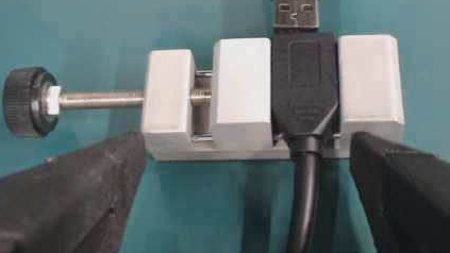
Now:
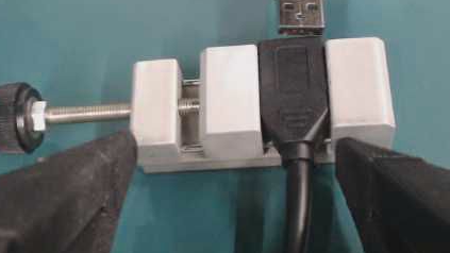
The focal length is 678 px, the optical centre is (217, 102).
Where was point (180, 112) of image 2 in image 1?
[192, 102]
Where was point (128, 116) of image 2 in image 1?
[141, 104]
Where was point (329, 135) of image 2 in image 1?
[338, 130]
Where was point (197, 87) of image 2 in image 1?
[209, 78]
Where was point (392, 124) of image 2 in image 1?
[401, 121]
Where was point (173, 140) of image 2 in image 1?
[184, 130]
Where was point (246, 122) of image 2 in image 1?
[256, 114]
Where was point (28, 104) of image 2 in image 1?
[43, 88]
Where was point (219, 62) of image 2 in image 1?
[232, 54]
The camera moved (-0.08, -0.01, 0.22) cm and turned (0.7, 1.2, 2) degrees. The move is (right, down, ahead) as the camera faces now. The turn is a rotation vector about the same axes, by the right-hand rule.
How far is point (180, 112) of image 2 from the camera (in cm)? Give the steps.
In image 1: (192, 102)
Lens distortion: small
Without the rotation = (192, 102) rotated by (-0.7, -1.2, -2) degrees = (178, 111)
Disparity in x = 178 − 180 = -2 px, too small to triangulate
Depth by eye ≈ 16.6 cm
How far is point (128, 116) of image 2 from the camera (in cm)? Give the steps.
In image 1: (141, 104)
Lens distortion: small
Without the rotation = (141, 104) rotated by (-0.7, -1.2, -2) degrees = (127, 115)
Disparity in x = 127 − 128 = -1 px, too small to triangulate
Depth by eye ≈ 17.1 cm
